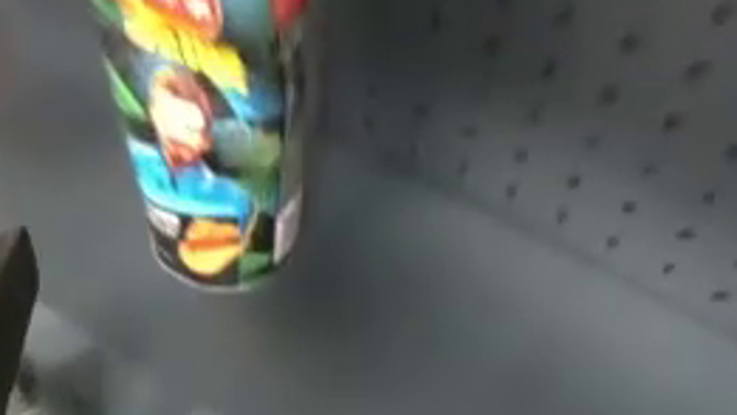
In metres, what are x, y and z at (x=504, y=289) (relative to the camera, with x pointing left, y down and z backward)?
(-0.063, 0.039, -0.434)

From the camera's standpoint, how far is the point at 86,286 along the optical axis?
424mm

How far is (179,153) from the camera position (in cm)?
35.1

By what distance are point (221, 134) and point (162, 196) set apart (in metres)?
0.048

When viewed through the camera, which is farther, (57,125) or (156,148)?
(57,125)

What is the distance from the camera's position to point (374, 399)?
1.293ft

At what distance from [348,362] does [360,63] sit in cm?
13.3

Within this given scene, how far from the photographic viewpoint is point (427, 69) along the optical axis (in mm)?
403

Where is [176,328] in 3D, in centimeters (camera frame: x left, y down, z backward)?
(8.7, 5.5, -41.1)

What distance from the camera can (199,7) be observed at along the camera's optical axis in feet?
0.980

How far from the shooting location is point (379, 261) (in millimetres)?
441

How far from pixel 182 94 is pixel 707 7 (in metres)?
0.182

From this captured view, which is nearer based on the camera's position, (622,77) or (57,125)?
(622,77)

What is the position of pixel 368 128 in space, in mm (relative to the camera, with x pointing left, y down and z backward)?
(1, -37, -445)

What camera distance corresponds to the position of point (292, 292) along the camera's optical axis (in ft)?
1.399

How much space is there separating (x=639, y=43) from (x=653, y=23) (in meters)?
0.011

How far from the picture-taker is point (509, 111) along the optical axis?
397mm

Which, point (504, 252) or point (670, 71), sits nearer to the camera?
point (670, 71)

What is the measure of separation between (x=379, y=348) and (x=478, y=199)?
87 millimetres

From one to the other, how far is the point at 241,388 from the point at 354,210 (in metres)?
0.111

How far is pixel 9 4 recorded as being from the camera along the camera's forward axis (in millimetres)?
534
